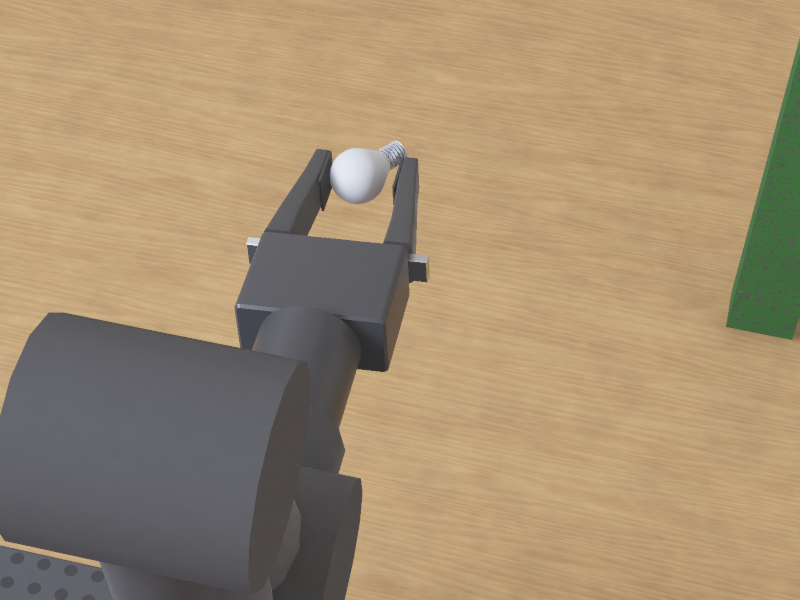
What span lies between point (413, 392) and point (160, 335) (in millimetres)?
1417

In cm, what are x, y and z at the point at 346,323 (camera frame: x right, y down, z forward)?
(-2.7, 1.2, 94.2)

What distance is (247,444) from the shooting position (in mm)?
632

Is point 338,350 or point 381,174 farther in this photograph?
point 381,174

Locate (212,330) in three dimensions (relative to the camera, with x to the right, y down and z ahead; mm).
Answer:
(-216, 35, 2125)

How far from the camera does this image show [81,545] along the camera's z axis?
65.6 cm

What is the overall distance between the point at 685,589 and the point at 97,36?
1.073 meters

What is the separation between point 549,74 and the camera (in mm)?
2407

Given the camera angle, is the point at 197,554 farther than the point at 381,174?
No

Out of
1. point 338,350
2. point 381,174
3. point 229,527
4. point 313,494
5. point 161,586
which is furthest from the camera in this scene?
point 381,174

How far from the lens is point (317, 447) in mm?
874

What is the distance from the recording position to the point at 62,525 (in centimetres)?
64.9

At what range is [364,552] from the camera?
194.5 centimetres

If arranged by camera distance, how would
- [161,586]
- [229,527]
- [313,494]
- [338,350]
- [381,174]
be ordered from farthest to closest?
[381,174] > [338,350] > [313,494] > [161,586] > [229,527]

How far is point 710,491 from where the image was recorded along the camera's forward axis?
2.006 metres

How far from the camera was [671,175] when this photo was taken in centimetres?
230.0

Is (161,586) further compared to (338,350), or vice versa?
(338,350)

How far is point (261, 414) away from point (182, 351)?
0.042m

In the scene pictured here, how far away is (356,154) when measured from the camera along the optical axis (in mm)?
1040

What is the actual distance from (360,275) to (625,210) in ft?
4.385

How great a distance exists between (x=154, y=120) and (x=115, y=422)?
173.0 centimetres

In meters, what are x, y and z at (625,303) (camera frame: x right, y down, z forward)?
(0.265, 0.004, 2.168)

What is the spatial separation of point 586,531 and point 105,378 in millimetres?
1376
